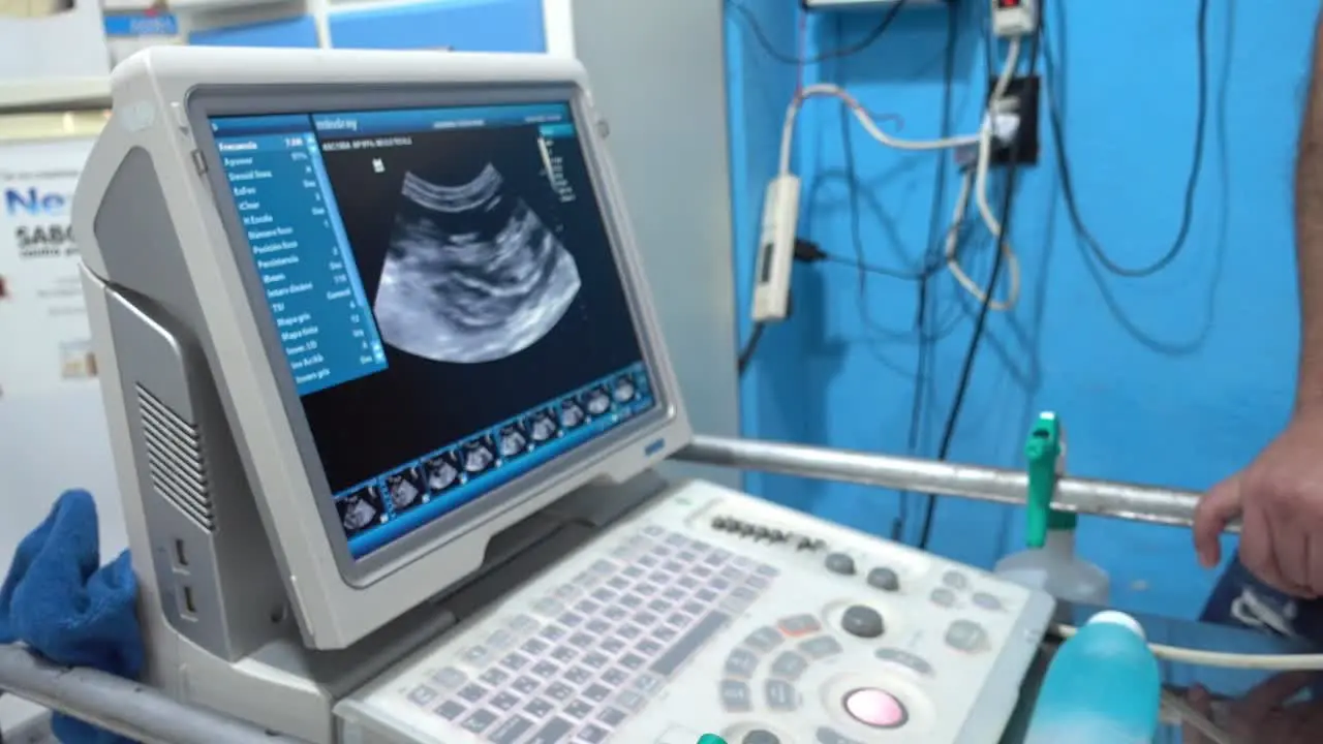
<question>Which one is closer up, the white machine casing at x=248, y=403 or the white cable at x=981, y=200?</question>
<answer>The nearer one is the white machine casing.</answer>
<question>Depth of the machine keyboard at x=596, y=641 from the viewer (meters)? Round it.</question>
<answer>The machine keyboard at x=596, y=641 sits about 0.86 meters away.</answer>
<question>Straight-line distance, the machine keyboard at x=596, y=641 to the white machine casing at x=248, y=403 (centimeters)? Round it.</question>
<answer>Best guess: 25 centimeters.</answer>
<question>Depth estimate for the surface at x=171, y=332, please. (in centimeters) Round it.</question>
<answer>Estimated at 80 centimeters.</answer>
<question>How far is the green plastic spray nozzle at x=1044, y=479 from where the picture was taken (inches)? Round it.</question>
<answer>The green plastic spray nozzle at x=1044, y=479 sits about 41 inches away.</answer>
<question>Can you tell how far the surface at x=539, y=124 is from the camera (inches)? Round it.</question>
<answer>Estimated at 40 inches.</answer>
